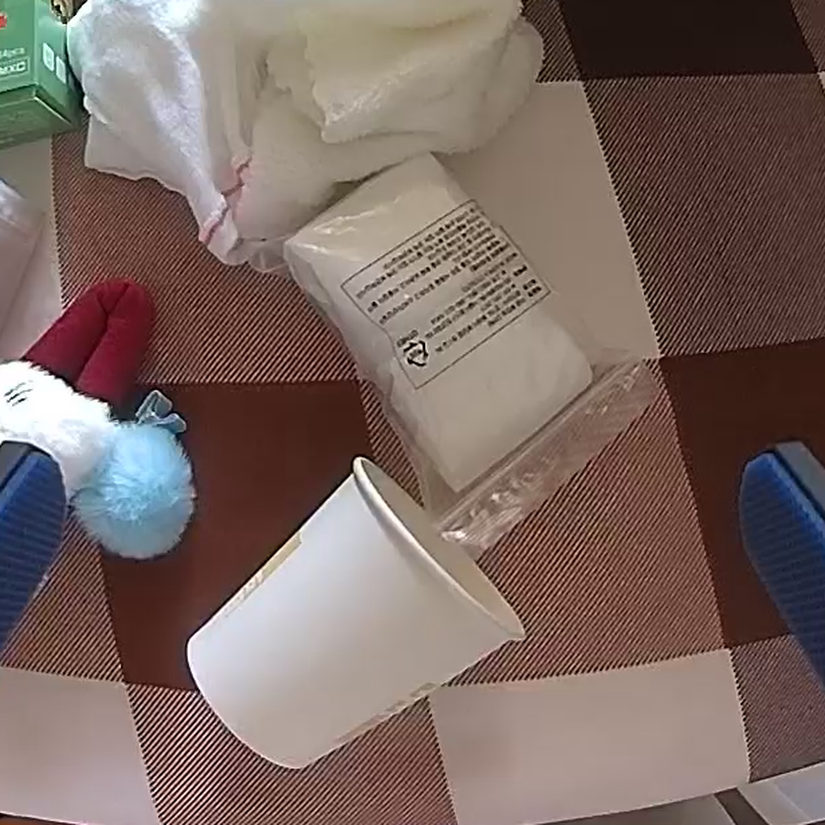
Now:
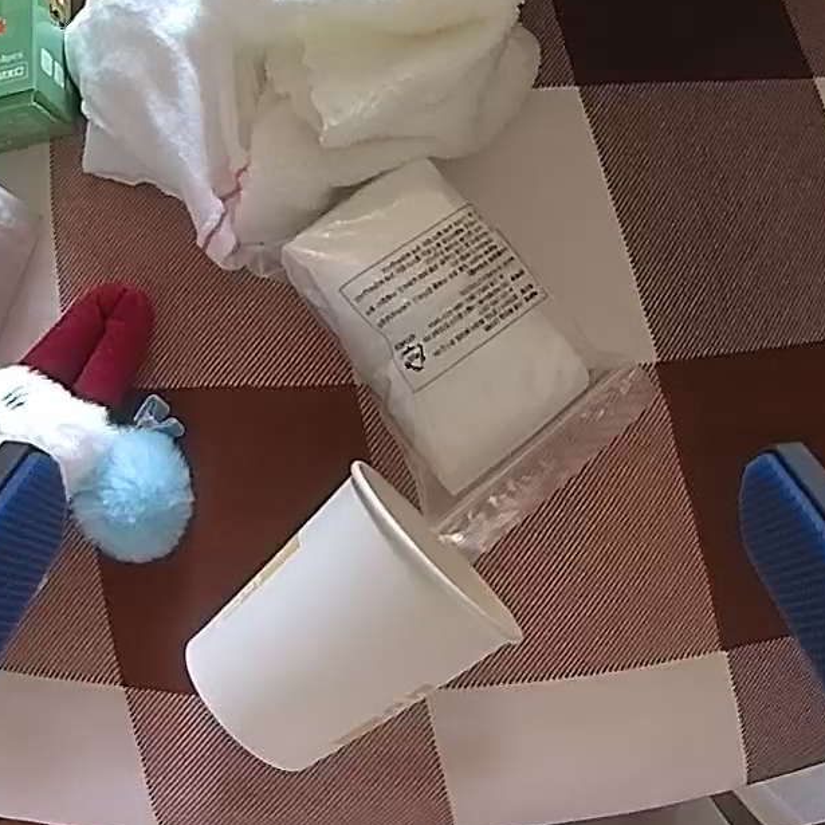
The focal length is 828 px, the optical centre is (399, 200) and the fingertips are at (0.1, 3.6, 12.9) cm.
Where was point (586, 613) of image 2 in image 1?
[590, 610]
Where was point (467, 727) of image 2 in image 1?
[470, 724]
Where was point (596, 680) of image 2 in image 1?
[599, 677]
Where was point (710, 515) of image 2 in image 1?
[713, 513]
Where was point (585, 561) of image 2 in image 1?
[588, 558]
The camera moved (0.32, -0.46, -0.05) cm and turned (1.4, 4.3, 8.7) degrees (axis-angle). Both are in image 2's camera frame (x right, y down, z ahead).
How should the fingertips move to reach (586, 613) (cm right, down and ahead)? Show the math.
In image 1: (590, 610)
Lens distortion: too large to triangulate
Depth by eye ~ 19.9 cm
Right of the camera ~ 5.0 cm
Down from the camera ~ 11.1 cm
Offset = (right, down, depth) - fingertips = (5.0, 11.1, 19.9) - (0.1, 3.6, 12.9) = (4.9, 7.5, 7.0) cm
Between the fingers? no
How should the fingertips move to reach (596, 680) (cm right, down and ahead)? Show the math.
In image 1: (599, 677)
Lens distortion: too large to triangulate
Depth by eye ~ 19.3 cm
Right of the camera ~ 5.3 cm
Down from the camera ~ 13.1 cm
Offset = (right, down, depth) - fingertips = (5.3, 13.1, 19.3) - (0.1, 3.6, 12.9) = (5.2, 9.5, 6.4) cm
Between the fingers? no
